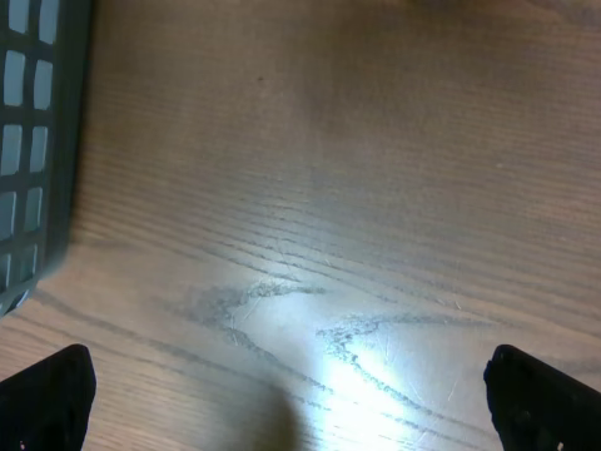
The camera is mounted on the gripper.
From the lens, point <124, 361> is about 31 centimeters away.
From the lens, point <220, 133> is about 27 centimeters away.
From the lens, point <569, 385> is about 7 centimeters away.
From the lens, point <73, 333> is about 31 centimeters away.
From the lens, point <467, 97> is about 25 centimeters away.
